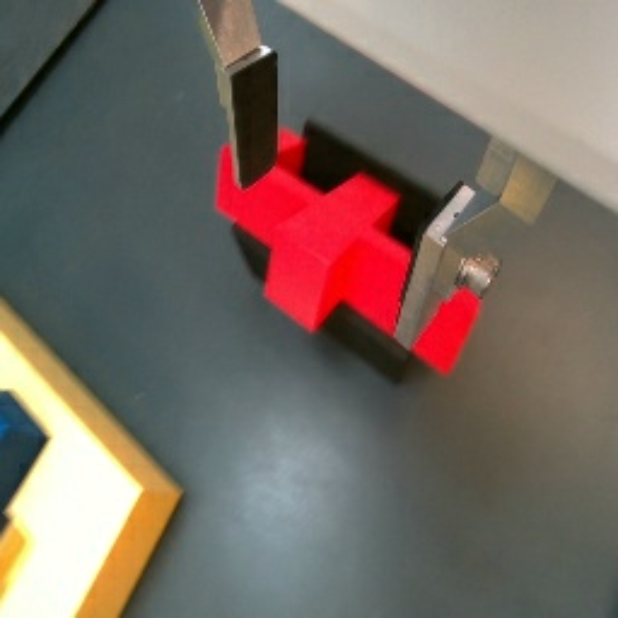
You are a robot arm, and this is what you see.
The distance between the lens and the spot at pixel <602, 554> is 20.5 cm.
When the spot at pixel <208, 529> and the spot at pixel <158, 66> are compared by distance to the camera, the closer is the spot at pixel <208, 529>.
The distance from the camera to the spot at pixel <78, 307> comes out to 29.1 cm.
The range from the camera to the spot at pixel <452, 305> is 18.1 cm.
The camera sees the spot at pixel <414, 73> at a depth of 6.9 cm.
